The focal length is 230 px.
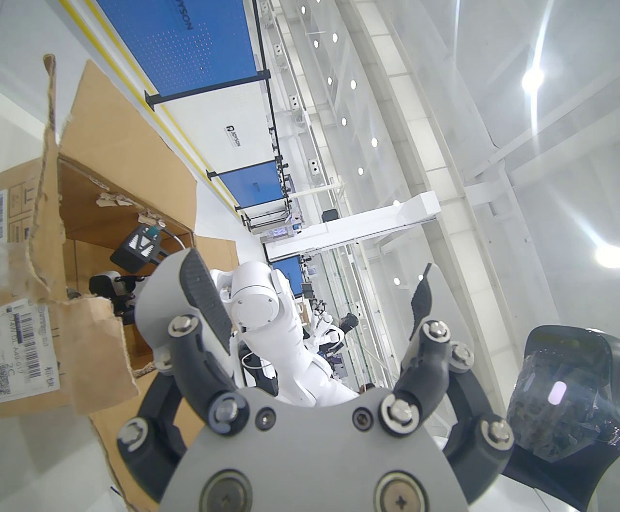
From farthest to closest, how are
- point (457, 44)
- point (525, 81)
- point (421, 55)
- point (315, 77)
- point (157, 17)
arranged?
1. point (315, 77)
2. point (421, 55)
3. point (457, 44)
4. point (525, 81)
5. point (157, 17)

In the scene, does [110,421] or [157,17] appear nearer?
[110,421]

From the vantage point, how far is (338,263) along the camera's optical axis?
772.4 cm

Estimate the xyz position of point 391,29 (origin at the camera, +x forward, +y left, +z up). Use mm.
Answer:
(5196, -1812, 5432)

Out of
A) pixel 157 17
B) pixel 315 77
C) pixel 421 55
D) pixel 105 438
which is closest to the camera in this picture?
pixel 105 438

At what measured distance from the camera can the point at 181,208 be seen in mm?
444

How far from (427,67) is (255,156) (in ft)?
14.702

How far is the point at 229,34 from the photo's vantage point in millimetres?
1711

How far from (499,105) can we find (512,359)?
484.3cm

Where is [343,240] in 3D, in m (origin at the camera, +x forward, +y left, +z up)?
(5.954, -0.718, 0.409)

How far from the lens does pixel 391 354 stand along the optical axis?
7.115 m

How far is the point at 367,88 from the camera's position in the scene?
5886mm

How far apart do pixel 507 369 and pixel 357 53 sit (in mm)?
8302

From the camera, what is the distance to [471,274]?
461.3cm

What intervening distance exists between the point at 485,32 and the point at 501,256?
4.082m

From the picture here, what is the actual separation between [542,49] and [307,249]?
5.543 meters

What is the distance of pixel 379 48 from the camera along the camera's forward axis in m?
5.133

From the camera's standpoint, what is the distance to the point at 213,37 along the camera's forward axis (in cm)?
169.6

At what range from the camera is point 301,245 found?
6016mm

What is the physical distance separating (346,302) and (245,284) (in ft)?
24.625

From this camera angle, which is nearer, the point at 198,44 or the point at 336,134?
the point at 198,44

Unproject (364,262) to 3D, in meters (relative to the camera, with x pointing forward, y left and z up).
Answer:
(7.592, -1.627, -0.208)
